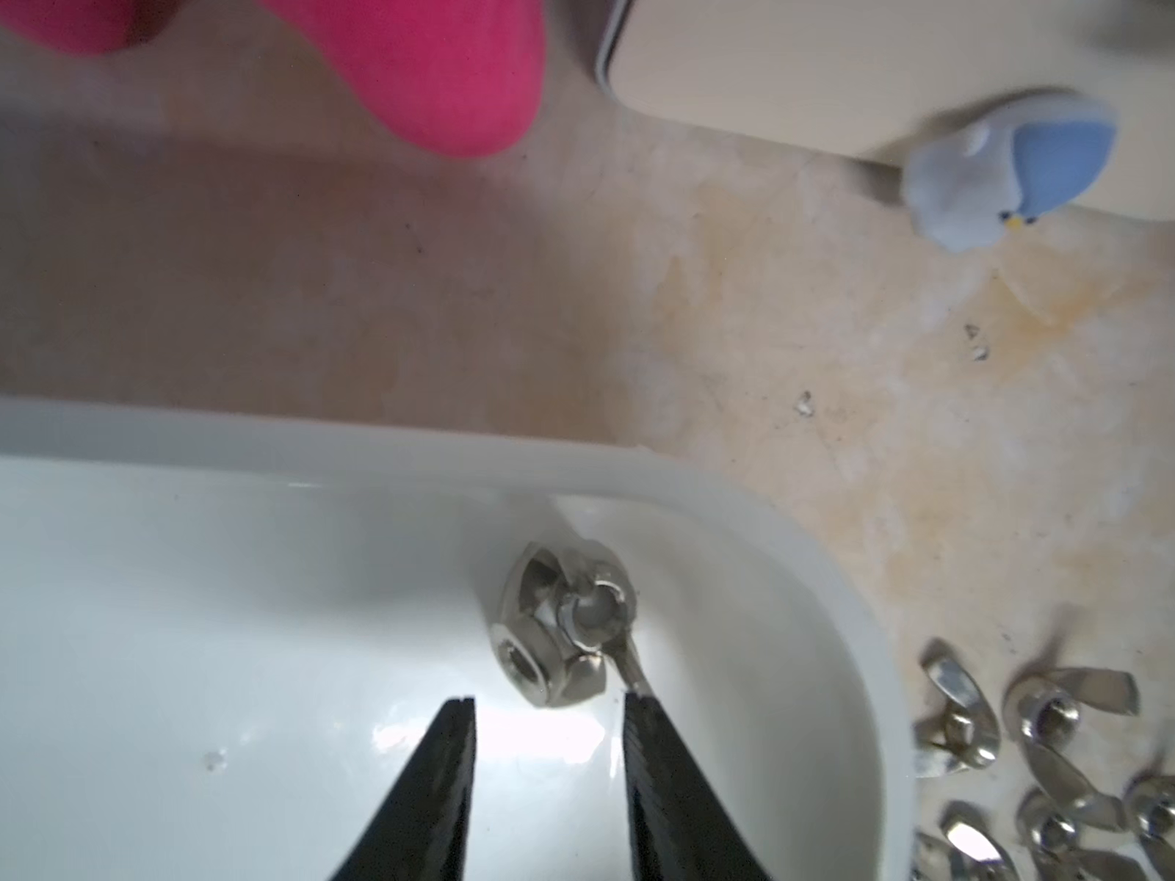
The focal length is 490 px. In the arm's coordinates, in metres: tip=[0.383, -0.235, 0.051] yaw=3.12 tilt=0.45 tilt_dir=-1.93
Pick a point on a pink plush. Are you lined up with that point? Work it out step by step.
Pink plush: pixel (64, 34)
Where the gripper would land: (543, 645)
Gap right in the picture: about -0.094 m
Gap up in the picture: about 0.125 m
Picture right, in the arm's axes = (cos(yaw), sin(yaw)) = (cos(3.12), sin(3.12)) = (-1.000, 0.022)
Picture up, in the arm's axes = (-sin(yaw), cos(yaw)) = (-0.022, -1.000)
Move = gap right * picture right + gap up * picture up = -0.094 * (-1.000, 0.022) + 0.125 * (-0.022, -1.000) = (0.091, -0.127) m
Target = tip + move = (0.383, -0.235) + (0.091, -0.127) = (0.474, -0.362) m
Distance to move = sqrt(0.091^2 + (-0.127)^2) = 0.156 m
Lined up (within 0.02 m)? 0.156 >= 0.02, so no
